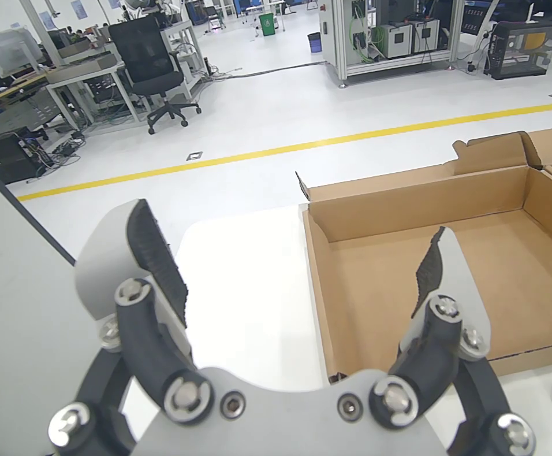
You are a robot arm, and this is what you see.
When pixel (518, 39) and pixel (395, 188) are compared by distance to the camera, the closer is pixel (395, 188).
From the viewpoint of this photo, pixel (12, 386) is 1.2 ft away.
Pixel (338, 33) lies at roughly 8.2 ft from the camera.
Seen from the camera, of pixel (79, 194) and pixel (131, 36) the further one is pixel (131, 36).
